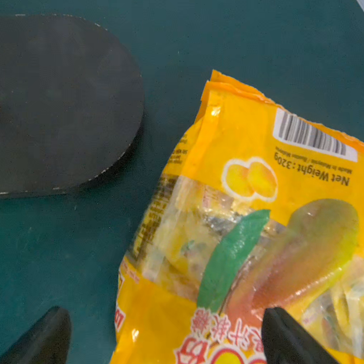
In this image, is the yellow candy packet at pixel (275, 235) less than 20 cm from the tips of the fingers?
yes
